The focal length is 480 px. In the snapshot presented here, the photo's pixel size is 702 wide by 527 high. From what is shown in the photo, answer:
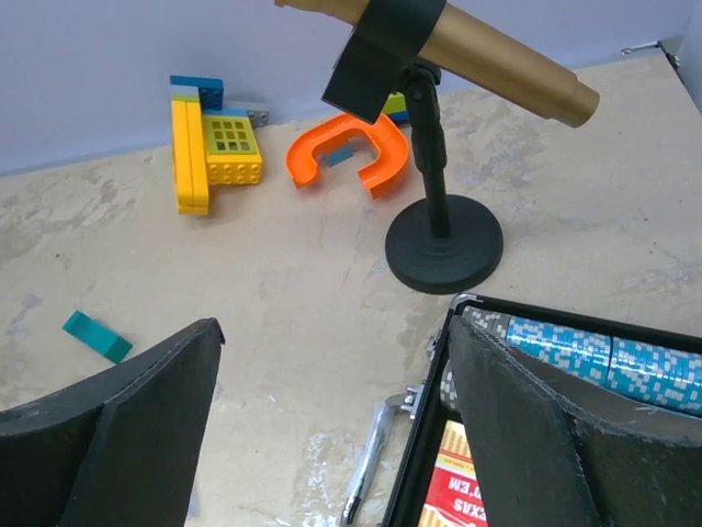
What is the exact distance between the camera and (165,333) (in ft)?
1.580

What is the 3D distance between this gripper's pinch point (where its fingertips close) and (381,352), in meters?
0.273

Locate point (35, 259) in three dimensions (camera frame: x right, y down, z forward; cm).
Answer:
(-40.8, -0.5, 59.7)

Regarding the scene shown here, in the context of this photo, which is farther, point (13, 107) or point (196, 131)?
point (13, 107)

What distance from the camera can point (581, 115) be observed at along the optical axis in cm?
30.3

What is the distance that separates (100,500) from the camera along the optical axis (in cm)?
7.3

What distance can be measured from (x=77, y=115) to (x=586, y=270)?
67.0 centimetres

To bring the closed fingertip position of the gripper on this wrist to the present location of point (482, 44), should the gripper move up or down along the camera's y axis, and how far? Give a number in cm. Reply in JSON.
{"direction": "up", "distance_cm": 15.5}

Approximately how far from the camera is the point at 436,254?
1.443ft

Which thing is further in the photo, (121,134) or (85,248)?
(121,134)

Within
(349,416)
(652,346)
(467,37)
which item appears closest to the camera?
(467,37)

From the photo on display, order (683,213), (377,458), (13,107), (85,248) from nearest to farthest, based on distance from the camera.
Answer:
(377,458) < (683,213) < (85,248) < (13,107)

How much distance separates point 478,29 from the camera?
0.278m

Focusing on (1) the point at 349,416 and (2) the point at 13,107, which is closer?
(1) the point at 349,416

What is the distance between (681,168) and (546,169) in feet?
0.383

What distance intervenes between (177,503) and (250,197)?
485 mm

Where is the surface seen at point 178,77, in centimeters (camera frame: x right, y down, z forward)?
(-21.1, -22.7, 57.6)

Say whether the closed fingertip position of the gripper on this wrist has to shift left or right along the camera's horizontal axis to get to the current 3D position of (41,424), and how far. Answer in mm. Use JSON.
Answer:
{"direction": "left", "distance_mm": 37}

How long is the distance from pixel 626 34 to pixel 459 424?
493 millimetres

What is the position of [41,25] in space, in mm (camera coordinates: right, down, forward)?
(-363, -278, 543)

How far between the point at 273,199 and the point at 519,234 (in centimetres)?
27.4

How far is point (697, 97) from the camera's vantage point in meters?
0.519

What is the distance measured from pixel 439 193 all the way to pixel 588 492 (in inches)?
13.49

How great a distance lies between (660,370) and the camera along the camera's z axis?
1.020 feet

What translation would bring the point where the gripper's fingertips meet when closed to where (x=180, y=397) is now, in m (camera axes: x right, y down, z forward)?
(-0.033, 0.003, -0.038)

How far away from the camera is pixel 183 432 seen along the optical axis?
0.112 metres

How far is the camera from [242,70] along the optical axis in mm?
593
